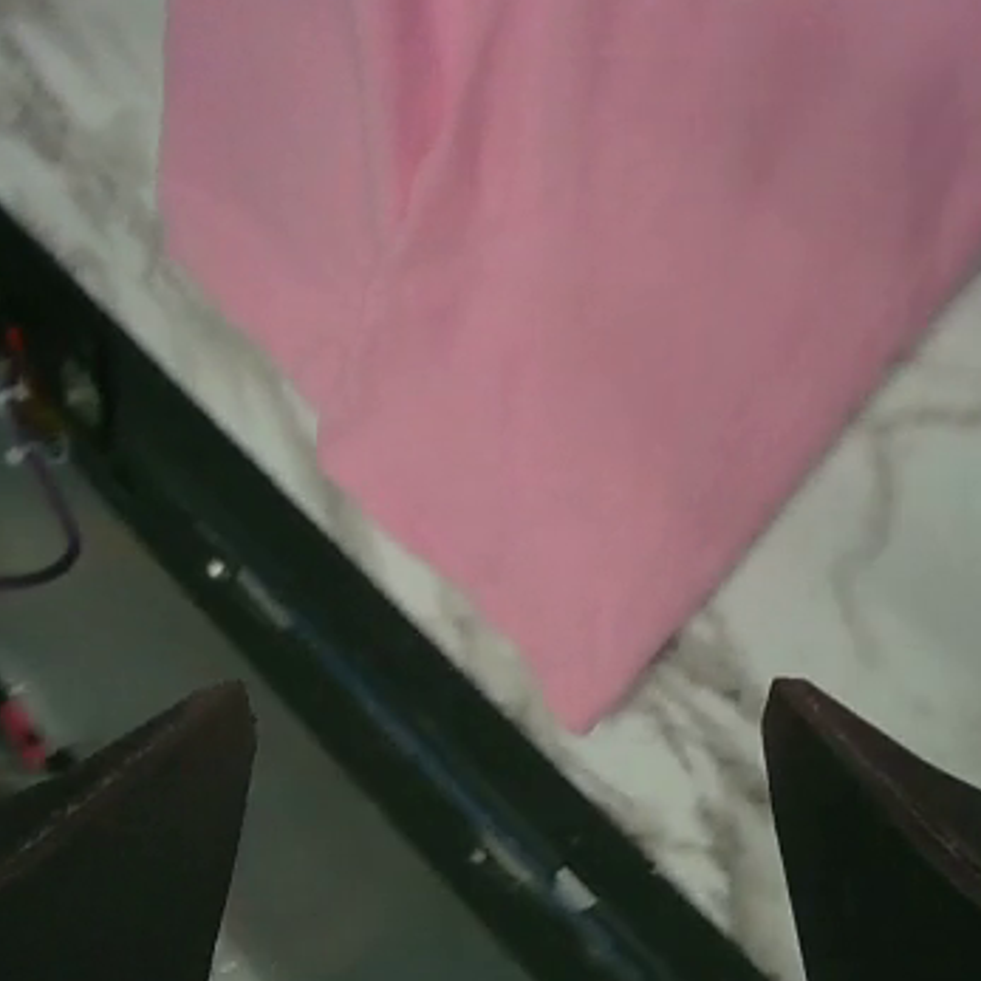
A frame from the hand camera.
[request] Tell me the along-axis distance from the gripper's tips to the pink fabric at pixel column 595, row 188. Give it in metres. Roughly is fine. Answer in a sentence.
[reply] The along-axis distance from the fingertips to the pink fabric at pixel column 595, row 188 works out to 0.13 metres.
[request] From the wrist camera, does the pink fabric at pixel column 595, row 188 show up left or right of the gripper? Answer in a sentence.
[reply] Aligning the TCP with the pink fabric at pixel column 595, row 188 requires a shift to the right.
